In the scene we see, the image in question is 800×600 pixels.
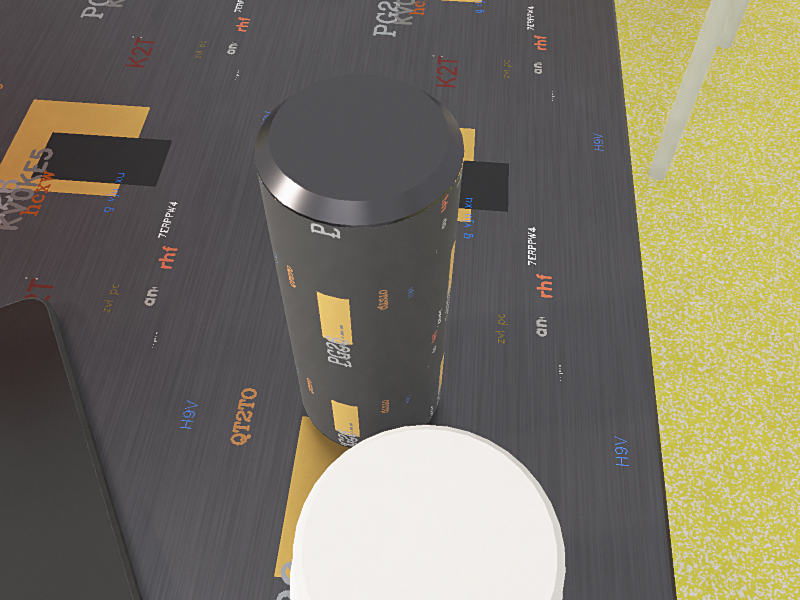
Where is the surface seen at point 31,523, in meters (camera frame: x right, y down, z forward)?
(-0.124, 0.075, 0.272)

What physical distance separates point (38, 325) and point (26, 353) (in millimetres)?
13

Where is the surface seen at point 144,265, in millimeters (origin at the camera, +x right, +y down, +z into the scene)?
(-109, -15, 345)

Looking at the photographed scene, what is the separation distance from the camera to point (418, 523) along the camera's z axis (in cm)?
16.9

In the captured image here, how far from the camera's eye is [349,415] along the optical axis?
0.888 ft

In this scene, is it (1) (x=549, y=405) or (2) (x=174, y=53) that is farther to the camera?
(2) (x=174, y=53)

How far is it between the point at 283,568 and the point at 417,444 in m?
0.118

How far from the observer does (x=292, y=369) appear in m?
0.316

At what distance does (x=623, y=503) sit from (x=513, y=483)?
128 millimetres

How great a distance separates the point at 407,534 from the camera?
6.59 inches

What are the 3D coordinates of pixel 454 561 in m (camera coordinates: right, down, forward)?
(0.011, 0.053, 0.164)

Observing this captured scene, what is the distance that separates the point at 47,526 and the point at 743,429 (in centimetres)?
96.0

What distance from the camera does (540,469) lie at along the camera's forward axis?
0.293 meters

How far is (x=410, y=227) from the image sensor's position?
0.194 metres

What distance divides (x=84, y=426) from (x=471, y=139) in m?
0.217

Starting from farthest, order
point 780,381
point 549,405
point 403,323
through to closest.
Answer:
1. point 780,381
2. point 549,405
3. point 403,323

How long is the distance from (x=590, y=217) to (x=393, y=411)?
0.147m

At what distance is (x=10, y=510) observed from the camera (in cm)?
27.4

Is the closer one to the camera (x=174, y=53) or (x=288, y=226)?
(x=288, y=226)

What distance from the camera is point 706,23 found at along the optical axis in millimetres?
1063

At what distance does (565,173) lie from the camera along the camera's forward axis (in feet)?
1.238

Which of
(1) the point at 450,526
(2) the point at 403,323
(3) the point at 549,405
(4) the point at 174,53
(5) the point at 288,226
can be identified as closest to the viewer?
(1) the point at 450,526
